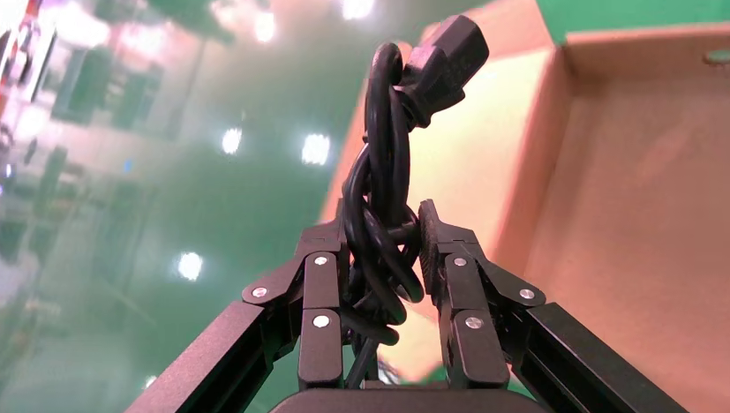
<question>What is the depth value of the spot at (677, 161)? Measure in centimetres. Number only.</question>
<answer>24.7</answer>
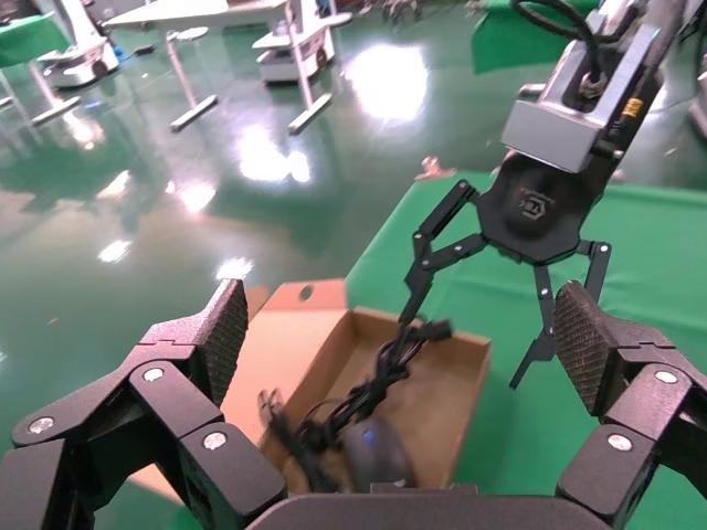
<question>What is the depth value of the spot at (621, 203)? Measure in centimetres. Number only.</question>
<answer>76.3</answer>
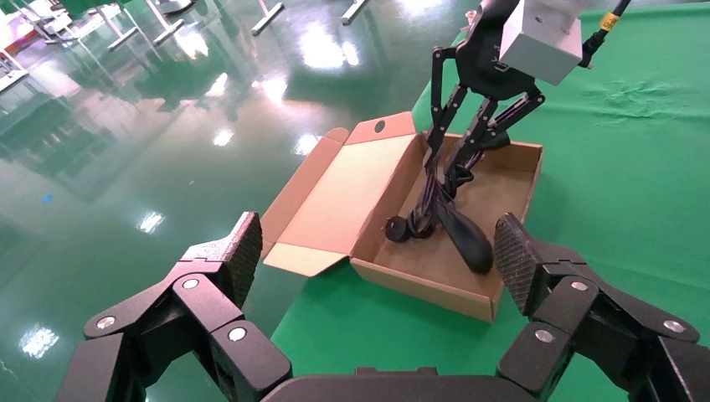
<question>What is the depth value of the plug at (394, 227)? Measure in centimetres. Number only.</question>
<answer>50.7</answer>
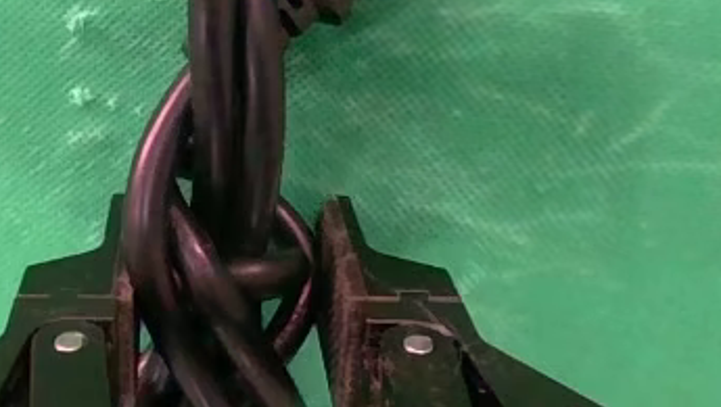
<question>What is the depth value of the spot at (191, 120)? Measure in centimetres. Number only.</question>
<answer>14.4</answer>
